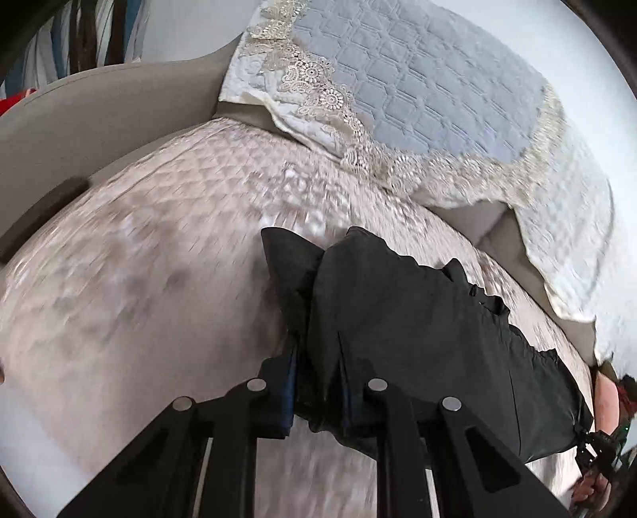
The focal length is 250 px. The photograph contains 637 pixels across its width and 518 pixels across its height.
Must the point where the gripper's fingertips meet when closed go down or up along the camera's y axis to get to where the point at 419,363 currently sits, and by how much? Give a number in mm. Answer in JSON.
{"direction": "down", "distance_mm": 38}

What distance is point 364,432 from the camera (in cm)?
6.3

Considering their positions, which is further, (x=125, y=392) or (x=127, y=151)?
(x=127, y=151)

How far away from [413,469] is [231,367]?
0.151 m

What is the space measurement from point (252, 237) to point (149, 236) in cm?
10.7

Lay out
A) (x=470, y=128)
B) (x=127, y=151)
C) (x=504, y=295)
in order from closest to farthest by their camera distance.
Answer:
1. (x=127, y=151)
2. (x=470, y=128)
3. (x=504, y=295)

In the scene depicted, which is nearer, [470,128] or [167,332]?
[167,332]

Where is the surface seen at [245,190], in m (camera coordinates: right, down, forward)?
(-0.086, -0.104, 0.286)

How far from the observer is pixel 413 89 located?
1.109 feet

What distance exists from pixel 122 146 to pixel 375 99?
44.5 centimetres

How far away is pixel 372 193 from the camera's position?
0.419 metres

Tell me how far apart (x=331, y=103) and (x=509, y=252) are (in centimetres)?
55.6

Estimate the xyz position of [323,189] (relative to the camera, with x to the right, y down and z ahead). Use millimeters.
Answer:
(13, -128, 356)

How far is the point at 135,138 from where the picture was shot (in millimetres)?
271

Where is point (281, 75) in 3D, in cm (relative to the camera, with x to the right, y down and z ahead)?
(-6.5, -38.6, 36.1)

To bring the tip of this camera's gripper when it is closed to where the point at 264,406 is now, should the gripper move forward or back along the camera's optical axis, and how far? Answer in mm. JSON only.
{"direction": "back", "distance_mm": 62}

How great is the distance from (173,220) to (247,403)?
0.217 meters

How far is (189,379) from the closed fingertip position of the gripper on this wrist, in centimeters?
9.7

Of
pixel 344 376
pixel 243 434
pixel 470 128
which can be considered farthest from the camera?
pixel 470 128

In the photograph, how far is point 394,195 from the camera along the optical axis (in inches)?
17.80

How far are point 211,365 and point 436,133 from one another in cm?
50.0

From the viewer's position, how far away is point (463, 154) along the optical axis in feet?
1.237

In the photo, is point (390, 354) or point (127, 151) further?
point (127, 151)

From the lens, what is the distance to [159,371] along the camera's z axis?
0.138 metres

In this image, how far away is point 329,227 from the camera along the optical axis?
30.4 cm

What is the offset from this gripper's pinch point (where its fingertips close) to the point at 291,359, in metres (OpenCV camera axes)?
(-0.009, -0.001, -0.037)

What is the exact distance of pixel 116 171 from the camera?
8.76 inches
